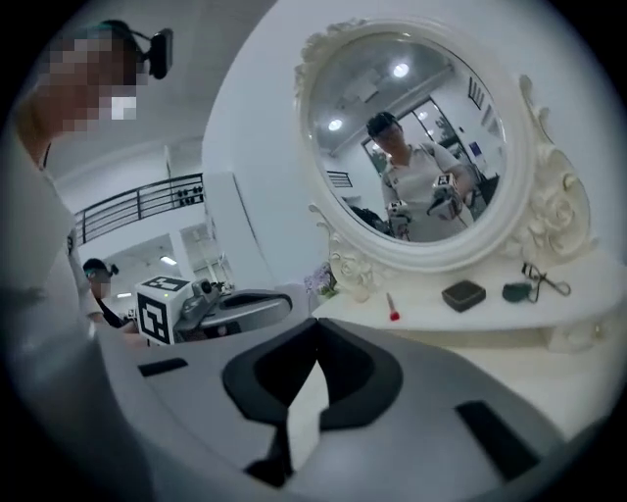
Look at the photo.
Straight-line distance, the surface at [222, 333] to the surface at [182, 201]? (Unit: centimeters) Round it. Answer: 428 cm
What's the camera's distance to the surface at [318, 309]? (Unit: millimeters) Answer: 460 mm
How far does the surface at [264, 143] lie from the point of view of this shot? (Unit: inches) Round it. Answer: 24 in
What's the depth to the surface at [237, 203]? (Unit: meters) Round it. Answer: 1.06 m
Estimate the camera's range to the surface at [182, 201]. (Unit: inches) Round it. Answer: 110 in
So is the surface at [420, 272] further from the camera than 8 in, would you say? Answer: yes
